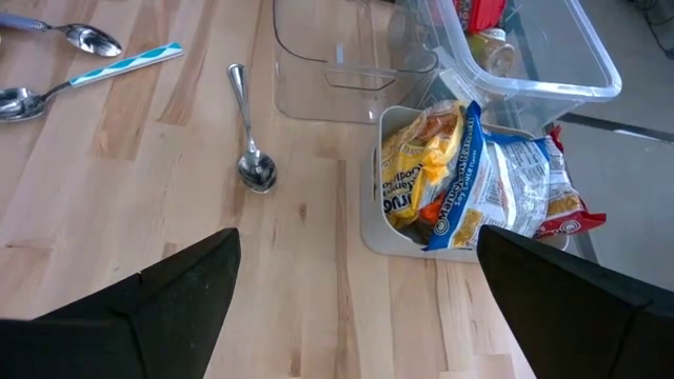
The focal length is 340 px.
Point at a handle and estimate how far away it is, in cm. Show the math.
Pixel: (155, 56)
Endpoints: (70, 82), (181, 47)
Span in the image = √((181 − 70)² + (82 − 47)²) = 116 px
True span ≈ 11.9 cm
Depth = focal length × true span ÷ span in the image = 340 × 11.9 ÷ 116 = 34.9 cm
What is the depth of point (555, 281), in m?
0.075
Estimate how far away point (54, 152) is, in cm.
32.3
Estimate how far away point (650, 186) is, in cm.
187.3
